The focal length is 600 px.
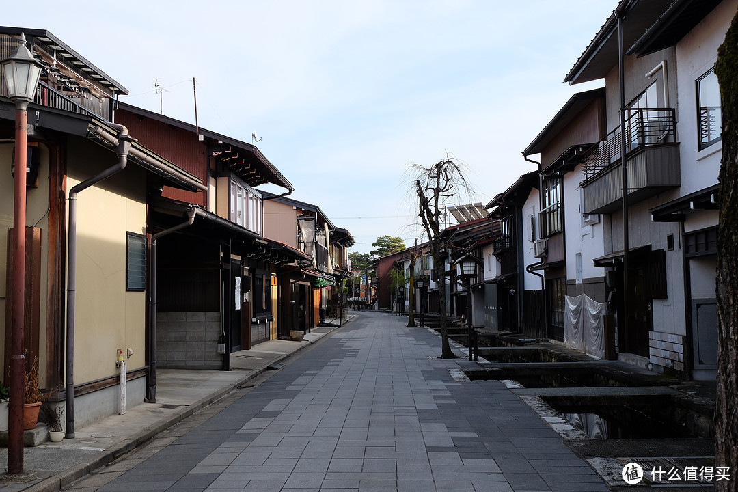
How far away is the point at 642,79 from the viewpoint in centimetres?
1501

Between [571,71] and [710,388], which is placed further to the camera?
[571,71]

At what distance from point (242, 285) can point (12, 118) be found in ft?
44.0

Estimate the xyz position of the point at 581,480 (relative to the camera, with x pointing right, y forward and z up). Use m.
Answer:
(2.20, 6.18, -2.42)

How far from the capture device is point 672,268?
1357 centimetres

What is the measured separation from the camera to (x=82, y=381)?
28.8 feet

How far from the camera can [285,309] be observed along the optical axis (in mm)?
29094

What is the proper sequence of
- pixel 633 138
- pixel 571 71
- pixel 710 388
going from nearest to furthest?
1. pixel 710 388
2. pixel 633 138
3. pixel 571 71

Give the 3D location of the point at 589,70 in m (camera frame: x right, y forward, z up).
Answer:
(6.37, 17.31, 5.09)

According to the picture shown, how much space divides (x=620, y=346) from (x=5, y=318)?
49.1 feet

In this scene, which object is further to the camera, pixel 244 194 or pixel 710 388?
pixel 244 194

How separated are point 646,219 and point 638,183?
5.60 feet

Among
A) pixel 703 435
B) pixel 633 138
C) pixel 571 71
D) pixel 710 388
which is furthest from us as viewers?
pixel 571 71

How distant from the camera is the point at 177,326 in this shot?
16.5 meters

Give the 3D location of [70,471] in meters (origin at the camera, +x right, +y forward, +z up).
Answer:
(-3.27, 6.57, -2.47)

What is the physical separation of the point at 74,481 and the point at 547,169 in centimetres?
1946

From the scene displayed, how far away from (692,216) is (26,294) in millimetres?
12230

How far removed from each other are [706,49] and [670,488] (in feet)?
30.3

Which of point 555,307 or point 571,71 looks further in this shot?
point 555,307

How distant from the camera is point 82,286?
29.0 ft

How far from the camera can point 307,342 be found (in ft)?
87.7

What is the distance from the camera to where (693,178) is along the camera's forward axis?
12.5 meters

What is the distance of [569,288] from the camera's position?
22.0 metres
